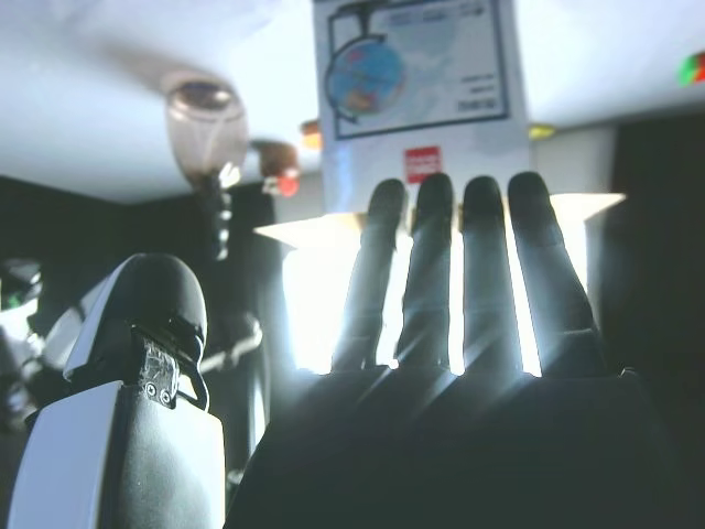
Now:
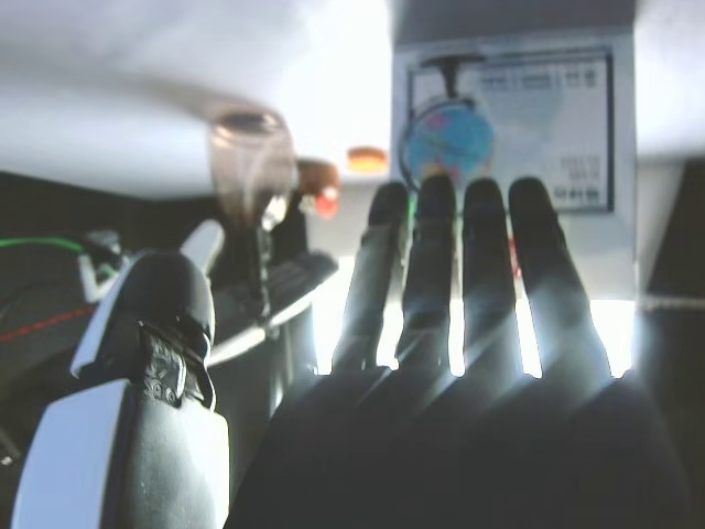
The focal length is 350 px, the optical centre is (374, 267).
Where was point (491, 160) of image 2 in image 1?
[403, 84]
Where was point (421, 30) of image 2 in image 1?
out of view
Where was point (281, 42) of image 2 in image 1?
out of view
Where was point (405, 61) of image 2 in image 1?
[325, 11]
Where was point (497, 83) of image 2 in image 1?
[403, 21]
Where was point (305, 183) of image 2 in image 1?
[267, 164]
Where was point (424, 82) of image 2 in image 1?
[342, 24]
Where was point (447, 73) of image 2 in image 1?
[361, 14]
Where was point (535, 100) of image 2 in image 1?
[436, 32]
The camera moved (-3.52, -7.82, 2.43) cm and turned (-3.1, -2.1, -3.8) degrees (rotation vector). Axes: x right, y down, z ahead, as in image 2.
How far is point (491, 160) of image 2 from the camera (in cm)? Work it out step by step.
Match in image 1: (403, 84)
Lens distortion: small
With the camera's turn undone = (403, 84) rotated by (3.1, 2.1, 3.8) degrees = (430, 61)
Shift in y = 61 - 160 = -99 px
Pixels from centre = 61 - 267 = -206 px
Depth = (focal length * move down - pixels from centre * move ahead) / shift = (350 * (-7.82) - (-206) * 2.43) / (-99) = (-2737 - (-500.58)) / (-99) = -2236.42 / (-99) = 22.6 cm
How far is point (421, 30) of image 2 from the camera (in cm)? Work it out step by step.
Match in image 1: out of view, so can't triangulate
Depth by eye ~ 21.2 cm
